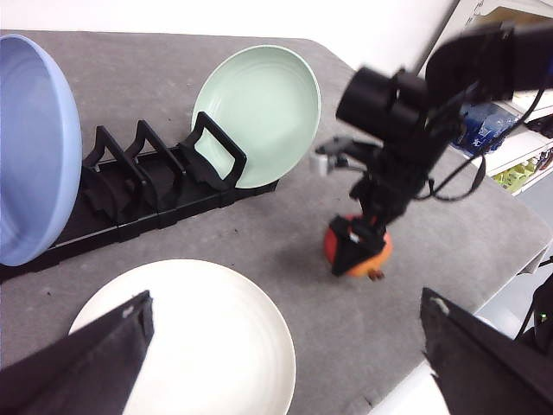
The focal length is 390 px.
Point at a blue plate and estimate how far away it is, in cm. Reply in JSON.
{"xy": [41, 146], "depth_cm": 37.0}
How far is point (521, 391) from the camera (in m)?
0.078
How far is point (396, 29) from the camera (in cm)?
137.0
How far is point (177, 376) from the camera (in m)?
0.360
